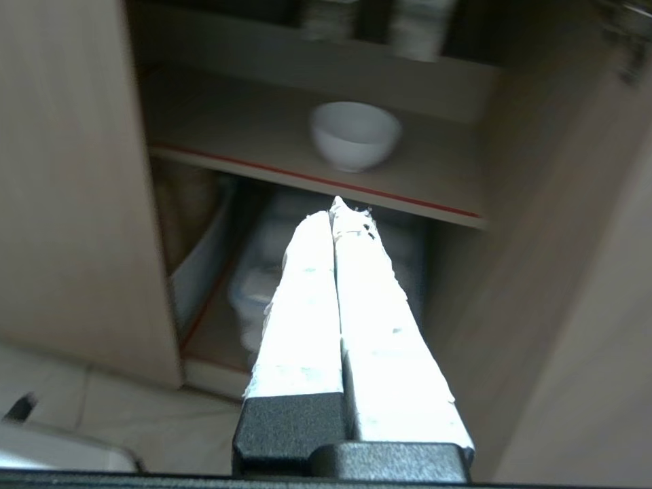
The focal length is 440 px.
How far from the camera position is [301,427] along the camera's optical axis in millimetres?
68

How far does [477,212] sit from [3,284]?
0.728 meters

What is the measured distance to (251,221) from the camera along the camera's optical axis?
3.336 ft

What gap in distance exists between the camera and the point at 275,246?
2.626ft

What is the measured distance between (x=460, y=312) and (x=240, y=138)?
39.1 centimetres

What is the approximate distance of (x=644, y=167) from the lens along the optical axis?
291 millimetres

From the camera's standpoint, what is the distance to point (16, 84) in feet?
1.354

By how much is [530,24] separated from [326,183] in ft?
1.060

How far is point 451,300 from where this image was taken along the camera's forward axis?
0.628 metres

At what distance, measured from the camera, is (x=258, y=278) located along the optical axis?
0.701 m

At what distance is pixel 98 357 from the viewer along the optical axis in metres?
0.786

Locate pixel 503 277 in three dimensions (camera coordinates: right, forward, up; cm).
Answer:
(18.4, 47.0, -3.4)

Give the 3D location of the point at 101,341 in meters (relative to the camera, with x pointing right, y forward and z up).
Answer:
(-0.393, 0.737, -0.169)

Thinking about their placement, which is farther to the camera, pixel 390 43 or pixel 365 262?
pixel 390 43

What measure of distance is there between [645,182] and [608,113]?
7.8 centimetres

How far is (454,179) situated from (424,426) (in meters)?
0.592

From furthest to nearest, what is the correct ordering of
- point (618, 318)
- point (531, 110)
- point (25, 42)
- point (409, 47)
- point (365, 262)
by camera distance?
point (409, 47) > point (531, 110) > point (25, 42) > point (618, 318) > point (365, 262)

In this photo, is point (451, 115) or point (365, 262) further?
point (451, 115)

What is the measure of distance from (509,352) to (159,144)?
1.687ft

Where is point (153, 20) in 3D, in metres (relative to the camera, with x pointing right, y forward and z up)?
(-0.306, 0.750, 0.396)

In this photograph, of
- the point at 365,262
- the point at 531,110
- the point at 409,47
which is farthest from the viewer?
the point at 409,47

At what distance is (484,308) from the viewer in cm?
50.5
